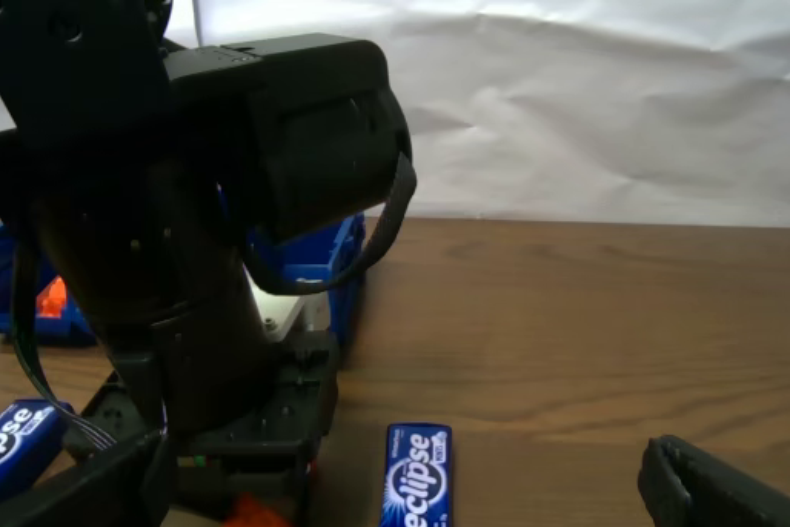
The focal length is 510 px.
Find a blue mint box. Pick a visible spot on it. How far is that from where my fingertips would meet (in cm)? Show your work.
Where the fingertips would meet: pixel (413, 436), depth ≈ 9.9 cm
Blue mint box: pixel (417, 507), depth ≈ 25.1 cm
Ahead = object depth - fingertip depth = 25.1 - 9.9 = 15.2 cm
Right of the fingertips ≈ 0.2 cm
Down from the fingertips ≈ 8.3 cm
Straight-line distance = sqrt(ahead^2 + right^2 + down^2) = sqrt(15.2^2 + 0.2^2 + 8.3^2) = 17.3 cm
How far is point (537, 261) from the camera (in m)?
0.525
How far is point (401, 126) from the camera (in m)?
0.185
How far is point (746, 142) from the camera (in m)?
0.554
